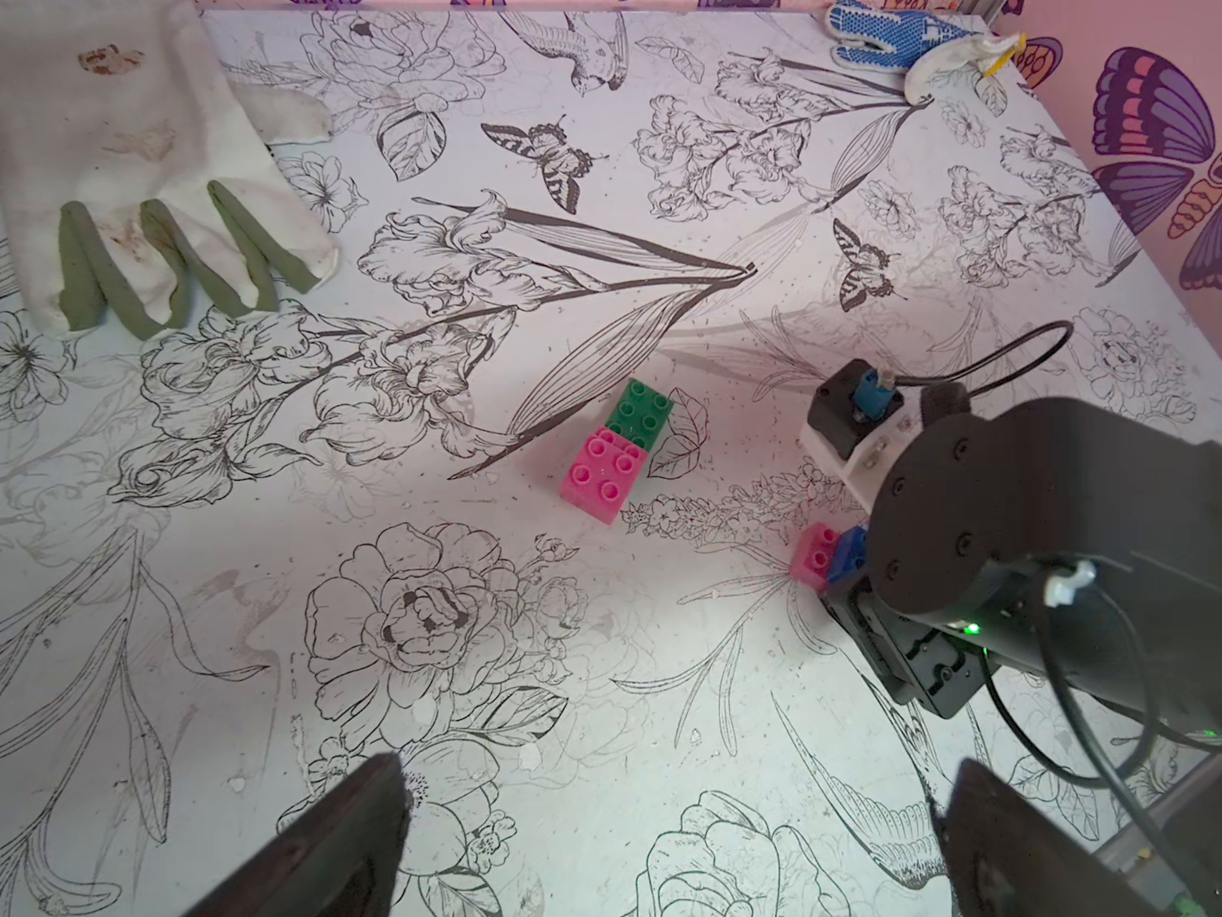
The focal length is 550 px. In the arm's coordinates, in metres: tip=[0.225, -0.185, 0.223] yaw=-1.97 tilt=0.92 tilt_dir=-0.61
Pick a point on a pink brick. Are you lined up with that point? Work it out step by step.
Pink brick: pixel (608, 476)
Where the gripper would land if lowered straight down: (574, 759)
Error right in the picture ≈ 0.003 m
Error up in the picture ≈ 0.123 m
Picture right, in the arm's axes = (cos(yaw), sin(yaw)) = (cos(-1.97), sin(-1.97)) = (-0.389, -0.921)
Picture up, in the arm's axes = (-sin(yaw), cos(yaw)) = (0.921, -0.389)
Move = error right × picture right + error up × picture up = 0.003 × (-0.389, -0.921) + 0.123 × (0.921, -0.389) = (0.112, -0.051) m
Goal = tip + move = (0.225, -0.185) + (0.112, -0.051) = (0.337, -0.236) m
Distance to move = √(0.112² + (-0.051)²) = 0.123 m
Lined up (within 0.02 m)? 0.123 ≥ 0.02, so no
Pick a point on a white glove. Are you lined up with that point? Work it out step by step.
White glove: pixel (133, 171)
Where the gripper would land if lowered straight down: (574, 759)
Error right in the picture ≈ -0.278 m
Error up in the picture ≈ 0.295 m
Picture right, in the arm's axes = (cos(yaw), sin(yaw)) = (cos(-1.97), sin(-1.97)) = (-0.389, -0.921)
Picture up, in the arm's axes = (-sin(yaw), cos(yaw)) = (0.921, -0.389)
Move = error right × picture right + error up × picture up = -0.278 × (-0.389, -0.921) + 0.295 × (0.921, -0.389) = (0.380, 0.141) m
Goal = tip + move = (0.225, -0.185) + (0.380, 0.141) = (0.605, -0.044) m
Distance to move = √(0.380² + 0.141²) = 0.405 m
Lined up (within 0.02 m)? 0.405 ≥ 0.02, so no
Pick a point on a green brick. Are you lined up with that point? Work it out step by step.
Green brick: pixel (641, 414)
Where the gripper would land if lowered straight down: (574, 759)
Error right in the picture ≈ 0.026 m
Error up in the picture ≈ 0.179 m
Picture right, in the arm's axes = (cos(yaw), sin(yaw)) = (cos(-1.97), sin(-1.97)) = (-0.389, -0.921)
Picture up, in the arm's axes = (-sin(yaw), cos(yaw)) = (0.921, -0.389)
Move = error right × picture right + error up × picture up = 0.026 × (-0.389, -0.921) + 0.179 × (0.921, -0.389) = (0.155, -0.094) m
Goal = tip + move = (0.225, -0.185) + (0.155, -0.094) = (0.380, -0.279) m
Distance to move = √(0.155² + (-0.094)²) = 0.181 m
Lined up (within 0.02 m)? 0.181 ≥ 0.02, so no
